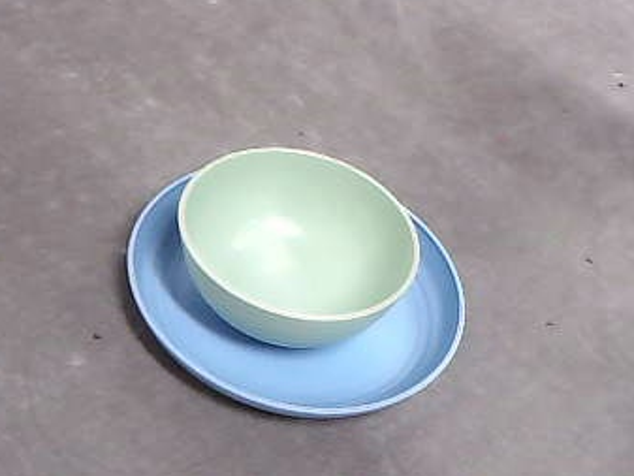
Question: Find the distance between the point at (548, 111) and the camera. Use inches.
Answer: 29.2 inches.

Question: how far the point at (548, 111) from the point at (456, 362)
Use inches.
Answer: 12.4 inches.

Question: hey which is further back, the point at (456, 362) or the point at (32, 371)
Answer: The point at (456, 362).

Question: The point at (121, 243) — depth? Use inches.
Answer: 20.5 inches.

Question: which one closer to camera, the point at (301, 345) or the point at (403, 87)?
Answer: The point at (301, 345).

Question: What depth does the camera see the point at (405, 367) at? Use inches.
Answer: 19.0 inches.

